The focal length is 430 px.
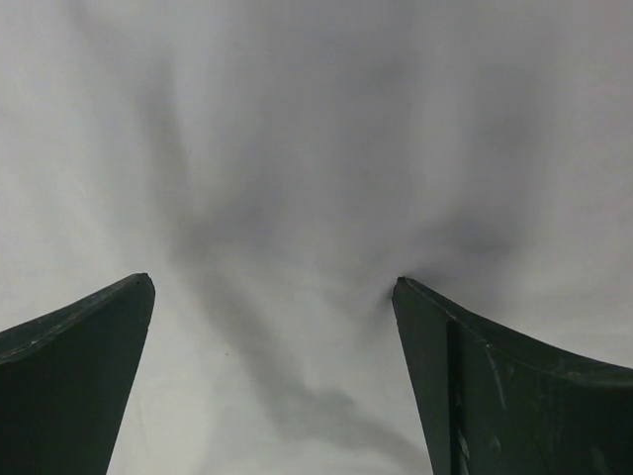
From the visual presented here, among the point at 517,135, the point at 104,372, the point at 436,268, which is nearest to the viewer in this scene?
the point at 104,372

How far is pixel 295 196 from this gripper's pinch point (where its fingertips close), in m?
0.033

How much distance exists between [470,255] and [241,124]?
89 millimetres

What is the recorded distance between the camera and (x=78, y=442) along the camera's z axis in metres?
0.095

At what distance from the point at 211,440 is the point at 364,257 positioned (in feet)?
0.412

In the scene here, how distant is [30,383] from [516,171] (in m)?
0.137

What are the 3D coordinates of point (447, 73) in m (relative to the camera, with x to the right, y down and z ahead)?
(0.038, -0.048, 0.127)

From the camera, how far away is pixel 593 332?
14.6cm

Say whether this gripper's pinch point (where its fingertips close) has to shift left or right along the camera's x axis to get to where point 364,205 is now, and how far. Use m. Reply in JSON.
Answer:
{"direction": "right", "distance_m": 0.031}

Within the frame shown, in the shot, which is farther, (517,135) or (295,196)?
(295,196)

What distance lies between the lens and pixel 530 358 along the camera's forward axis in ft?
0.256

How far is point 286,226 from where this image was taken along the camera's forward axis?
15.5 centimetres

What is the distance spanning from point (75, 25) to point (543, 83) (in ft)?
0.506

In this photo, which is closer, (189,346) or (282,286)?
(282,286)

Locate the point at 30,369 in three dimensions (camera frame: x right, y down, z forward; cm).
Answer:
(-5.5, 2.5, 7.7)

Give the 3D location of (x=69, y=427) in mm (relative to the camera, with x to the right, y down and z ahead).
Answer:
(-55, 43, 91)

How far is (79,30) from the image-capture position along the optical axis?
14.4 centimetres

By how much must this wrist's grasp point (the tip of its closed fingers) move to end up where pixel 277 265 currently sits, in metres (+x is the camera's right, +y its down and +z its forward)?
(0.000, -0.006, 0.013)

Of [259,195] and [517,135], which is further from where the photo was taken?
[259,195]

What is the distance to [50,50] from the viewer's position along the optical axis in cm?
14.9

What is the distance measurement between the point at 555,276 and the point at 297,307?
90 mm

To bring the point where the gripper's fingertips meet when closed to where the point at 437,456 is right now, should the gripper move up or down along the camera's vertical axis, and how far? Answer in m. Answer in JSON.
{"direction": "down", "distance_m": 0.041}

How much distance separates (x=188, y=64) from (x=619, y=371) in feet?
0.462

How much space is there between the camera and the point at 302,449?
19.3 cm

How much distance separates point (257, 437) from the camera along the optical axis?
7.75 inches

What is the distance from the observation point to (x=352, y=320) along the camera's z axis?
0.163 m

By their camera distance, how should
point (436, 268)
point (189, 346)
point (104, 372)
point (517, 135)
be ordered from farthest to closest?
point (189, 346), point (436, 268), point (517, 135), point (104, 372)
